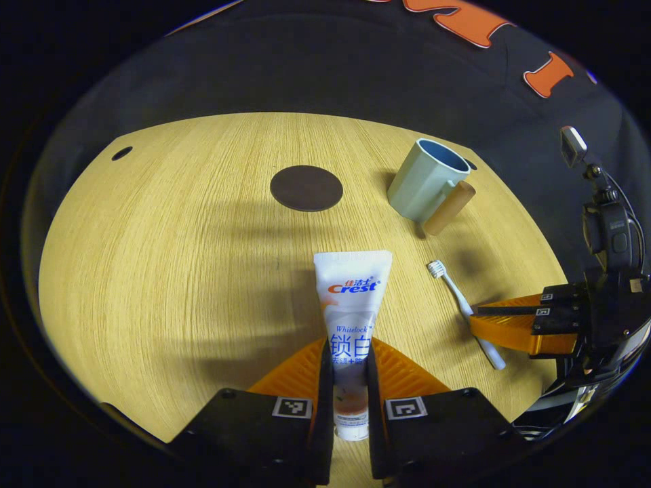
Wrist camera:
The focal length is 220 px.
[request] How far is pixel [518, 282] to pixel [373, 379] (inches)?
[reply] Measured in 3D, the distance from pixel [518, 282] to pixel [373, 379] is 11.5 in.
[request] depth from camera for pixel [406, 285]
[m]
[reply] Looking through the camera, pixel [406, 285] is about 0.193 m away.
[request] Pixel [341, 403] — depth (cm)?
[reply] Looking through the camera, pixel [341, 403] is about 9.8 cm away.
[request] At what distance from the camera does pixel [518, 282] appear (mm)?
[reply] The distance between the lens and pixel [518, 282] is 221 mm.
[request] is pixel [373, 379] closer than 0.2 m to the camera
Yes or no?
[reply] yes
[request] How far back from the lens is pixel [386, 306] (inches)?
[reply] Pixel [386, 306] sits 7.0 in from the camera.
